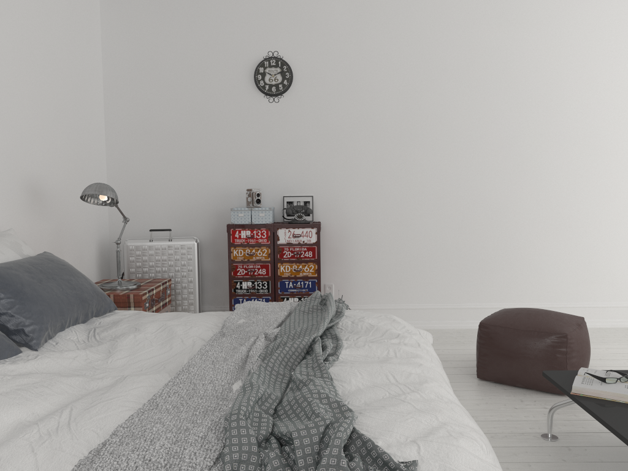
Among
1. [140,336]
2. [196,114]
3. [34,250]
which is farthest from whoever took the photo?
[196,114]

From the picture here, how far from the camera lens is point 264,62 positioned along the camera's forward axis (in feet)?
14.9

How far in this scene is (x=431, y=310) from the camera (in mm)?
4673

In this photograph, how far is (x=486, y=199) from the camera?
460cm

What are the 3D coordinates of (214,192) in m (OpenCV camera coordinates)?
(-0.85, -0.37, 4.64)

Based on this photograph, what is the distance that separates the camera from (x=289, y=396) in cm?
161

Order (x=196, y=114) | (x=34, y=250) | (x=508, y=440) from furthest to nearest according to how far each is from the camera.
(x=196, y=114) > (x=34, y=250) > (x=508, y=440)

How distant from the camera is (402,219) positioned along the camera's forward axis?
463 cm

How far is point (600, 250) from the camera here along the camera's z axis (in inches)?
182

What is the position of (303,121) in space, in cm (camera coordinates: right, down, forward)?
(-9, -96, 459)

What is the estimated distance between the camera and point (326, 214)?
4640mm

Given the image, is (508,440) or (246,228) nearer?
(508,440)

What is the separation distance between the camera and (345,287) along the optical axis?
15.4 ft

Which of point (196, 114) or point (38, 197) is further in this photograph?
point (196, 114)

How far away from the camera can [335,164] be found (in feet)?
15.1

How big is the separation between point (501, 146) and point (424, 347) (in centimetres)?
272

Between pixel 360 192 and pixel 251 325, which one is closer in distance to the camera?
pixel 251 325

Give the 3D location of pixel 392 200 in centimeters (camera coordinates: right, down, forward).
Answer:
(67, -29, 462)

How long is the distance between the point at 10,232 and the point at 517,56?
13.0 feet

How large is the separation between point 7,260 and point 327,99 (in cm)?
282

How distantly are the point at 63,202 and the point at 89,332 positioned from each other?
170cm

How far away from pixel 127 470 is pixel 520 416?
223 cm

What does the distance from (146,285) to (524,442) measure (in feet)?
8.31
